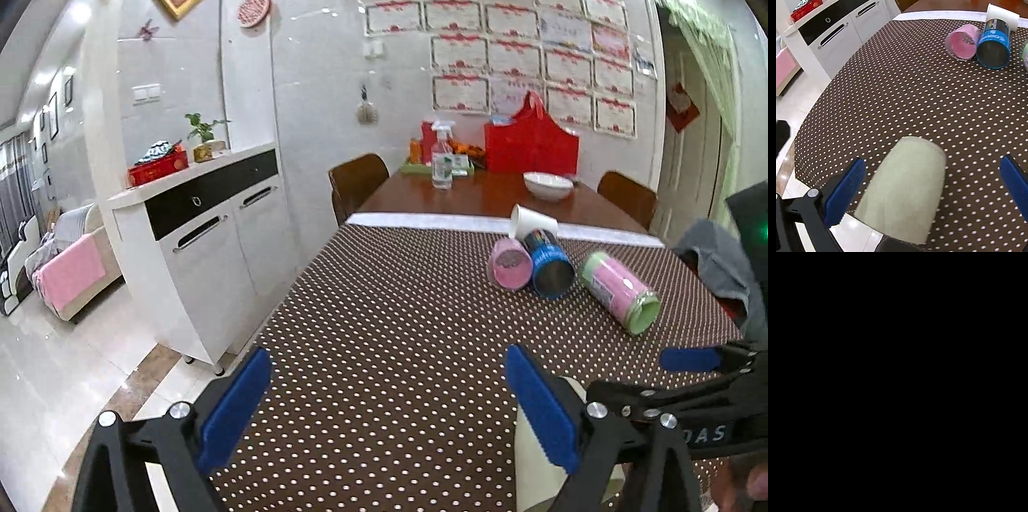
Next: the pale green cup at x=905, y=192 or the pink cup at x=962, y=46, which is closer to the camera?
The pale green cup
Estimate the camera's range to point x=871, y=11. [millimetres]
1248 millimetres
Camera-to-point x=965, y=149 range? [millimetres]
217 millimetres
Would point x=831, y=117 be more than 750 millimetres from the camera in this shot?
No
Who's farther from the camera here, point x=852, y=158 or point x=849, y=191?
Point x=852, y=158
